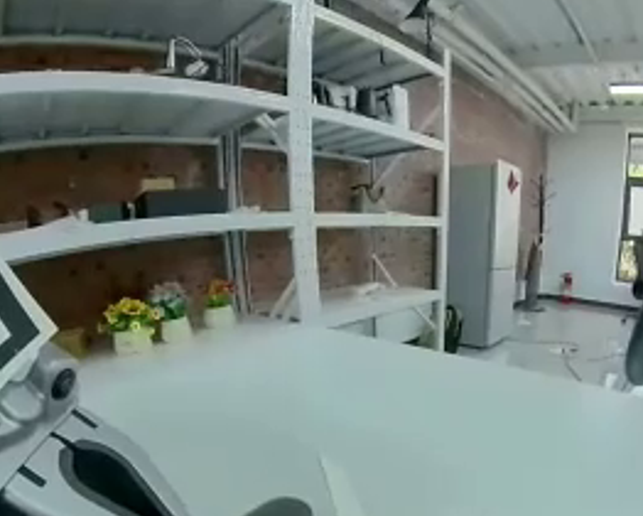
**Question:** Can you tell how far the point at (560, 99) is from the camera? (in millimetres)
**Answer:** 4353 millimetres

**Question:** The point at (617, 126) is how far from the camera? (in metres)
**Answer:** 4.155 metres

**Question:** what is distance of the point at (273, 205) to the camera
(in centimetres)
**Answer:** 217.7 centimetres

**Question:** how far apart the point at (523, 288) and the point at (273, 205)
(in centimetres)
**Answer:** 350.7 centimetres

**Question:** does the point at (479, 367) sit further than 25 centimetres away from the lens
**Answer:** Yes

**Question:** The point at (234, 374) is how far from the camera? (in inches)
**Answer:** 21.2 inches

